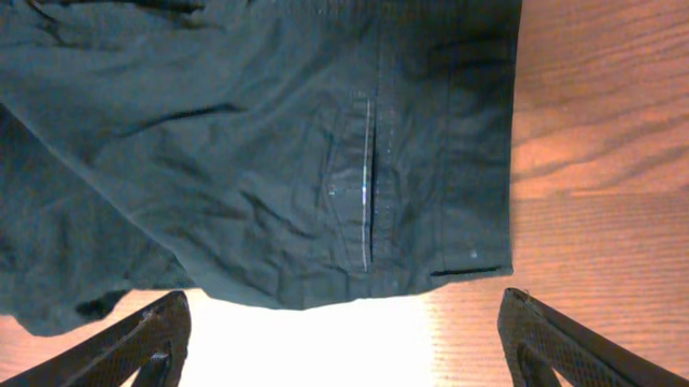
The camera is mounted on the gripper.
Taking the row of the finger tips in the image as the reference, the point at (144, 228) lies above it.
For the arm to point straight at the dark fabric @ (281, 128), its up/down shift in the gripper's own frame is 0.009 metres up.
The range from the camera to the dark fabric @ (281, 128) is 0.247 metres.
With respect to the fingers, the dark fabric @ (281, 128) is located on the left.
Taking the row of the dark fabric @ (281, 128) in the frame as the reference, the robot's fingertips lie below it.
